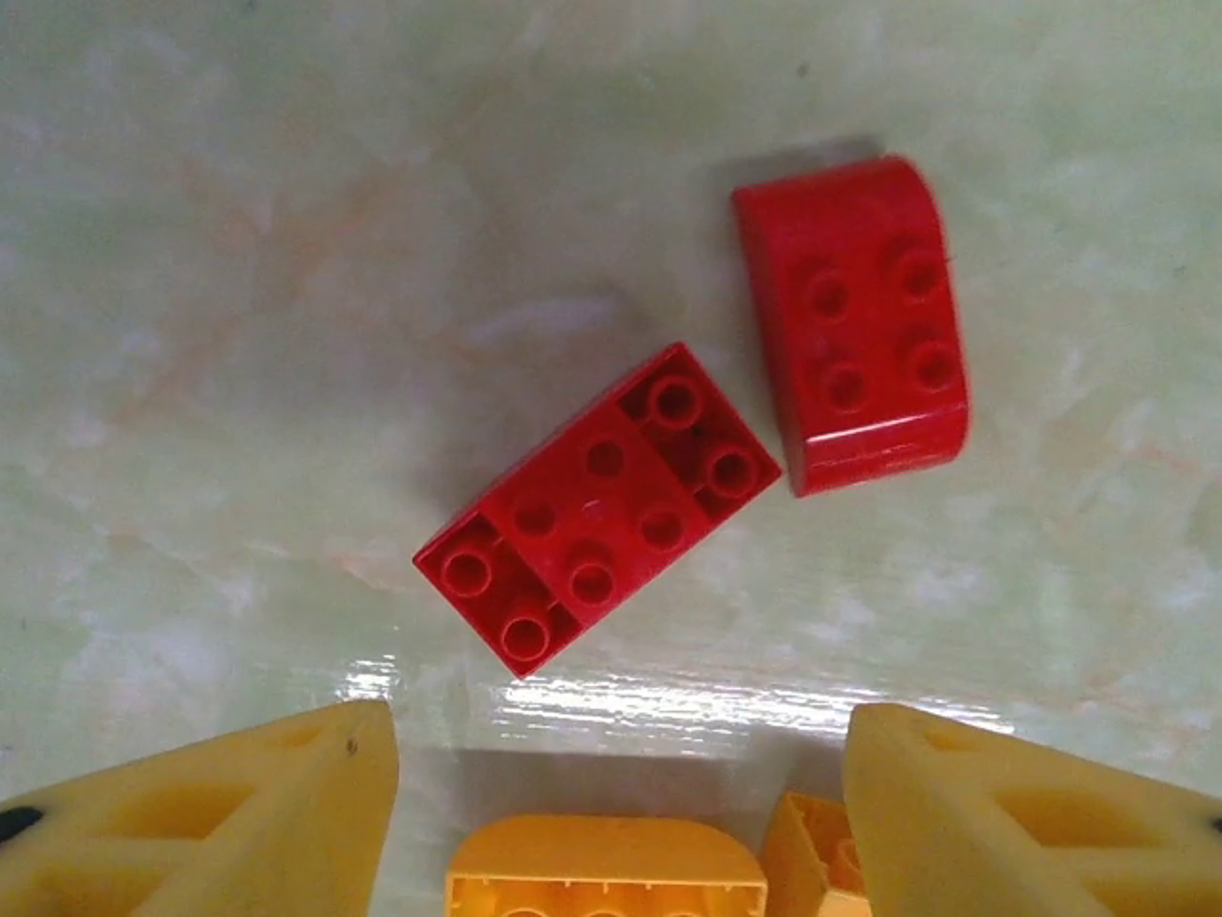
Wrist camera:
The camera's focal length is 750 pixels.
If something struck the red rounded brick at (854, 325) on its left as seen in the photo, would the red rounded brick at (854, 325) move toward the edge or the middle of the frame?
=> the edge
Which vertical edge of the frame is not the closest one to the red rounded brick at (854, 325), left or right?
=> left
